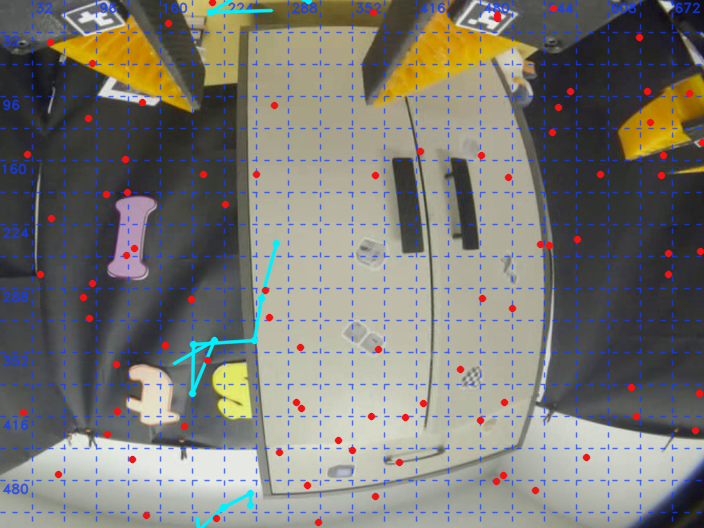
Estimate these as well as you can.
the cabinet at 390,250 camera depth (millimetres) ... 461
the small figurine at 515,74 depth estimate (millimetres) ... 577
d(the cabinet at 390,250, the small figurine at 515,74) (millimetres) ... 573
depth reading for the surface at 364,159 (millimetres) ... 454
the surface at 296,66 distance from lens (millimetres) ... 441
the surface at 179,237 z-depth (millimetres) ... 904
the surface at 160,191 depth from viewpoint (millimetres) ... 873
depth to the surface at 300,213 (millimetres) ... 441
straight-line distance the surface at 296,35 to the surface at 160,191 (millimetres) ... 693
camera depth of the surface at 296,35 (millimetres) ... 442
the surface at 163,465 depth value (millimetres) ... 940
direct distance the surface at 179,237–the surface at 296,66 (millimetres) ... 696
